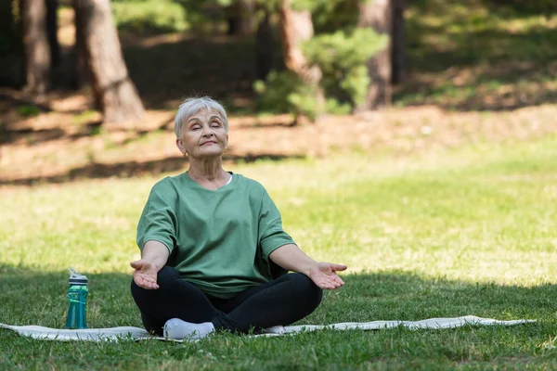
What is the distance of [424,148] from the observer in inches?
1367

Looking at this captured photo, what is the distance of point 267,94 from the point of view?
33469 mm

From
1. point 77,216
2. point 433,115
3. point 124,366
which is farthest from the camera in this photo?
point 433,115

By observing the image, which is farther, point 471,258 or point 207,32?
point 207,32

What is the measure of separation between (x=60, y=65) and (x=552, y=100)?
1129 inches

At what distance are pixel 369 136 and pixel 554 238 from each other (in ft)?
62.2

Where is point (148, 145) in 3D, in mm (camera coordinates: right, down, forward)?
(-2898, -897, 40250)

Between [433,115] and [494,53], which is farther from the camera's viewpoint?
[494,53]

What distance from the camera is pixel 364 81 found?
105 feet

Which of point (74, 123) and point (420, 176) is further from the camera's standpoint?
point (74, 123)

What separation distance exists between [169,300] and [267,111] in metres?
25.2

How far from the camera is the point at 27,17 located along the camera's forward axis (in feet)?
180

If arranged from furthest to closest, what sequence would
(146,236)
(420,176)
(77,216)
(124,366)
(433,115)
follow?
(433,115), (420,176), (77,216), (146,236), (124,366)

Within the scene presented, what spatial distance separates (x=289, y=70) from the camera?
33.8m

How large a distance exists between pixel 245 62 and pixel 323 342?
168ft

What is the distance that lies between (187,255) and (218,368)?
7.79 ft

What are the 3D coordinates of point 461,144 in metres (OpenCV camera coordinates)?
(3.53, -0.80, 34.87)

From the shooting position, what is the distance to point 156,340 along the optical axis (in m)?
9.43

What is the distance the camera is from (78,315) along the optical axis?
1078 cm

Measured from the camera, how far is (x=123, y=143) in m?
41.2

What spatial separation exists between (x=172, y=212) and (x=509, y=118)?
91.4ft

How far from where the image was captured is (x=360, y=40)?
3162 centimetres

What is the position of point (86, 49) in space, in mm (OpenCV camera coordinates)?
(-4537, -3219, 42875)
